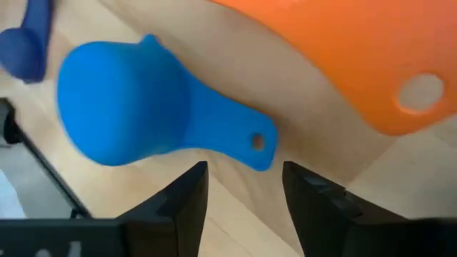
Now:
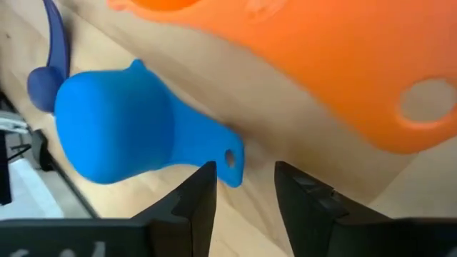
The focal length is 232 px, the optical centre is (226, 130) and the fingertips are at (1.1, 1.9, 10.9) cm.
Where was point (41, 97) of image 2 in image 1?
[14, 61]
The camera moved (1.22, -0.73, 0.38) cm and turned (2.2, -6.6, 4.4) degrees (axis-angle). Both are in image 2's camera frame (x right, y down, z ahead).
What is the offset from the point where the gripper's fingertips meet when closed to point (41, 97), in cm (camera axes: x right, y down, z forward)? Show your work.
Match in image 1: (14, 61)
Lens distortion: small
Without the rotation = (14, 61) rotated by (-2.2, 6.6, -4.4) degrees = (56, 90)
Shift in x = 56 − 41 = 15 px
Pixels from centre = 56 − 226 = -170 px
Depth = (focal length × move right − pixels from centre × move ahead) / shift = (232 × 1.22 − (-170) × 0.38) / 15 = (283.04 − (-64.6)) / 15 = 347.64 / 15 = 23.2 cm
Right of the camera ≈ -18.7 cm
Down from the camera ≈ -3.4 cm
From the fingertips = (right, down, depth) − fingertips = (-18.7, -3.4, 23.2) − (1.1, 1.9, 10.9) = (-19.8, -5.3, 12.3) cm
Would the fingertips close on that exact spot? no
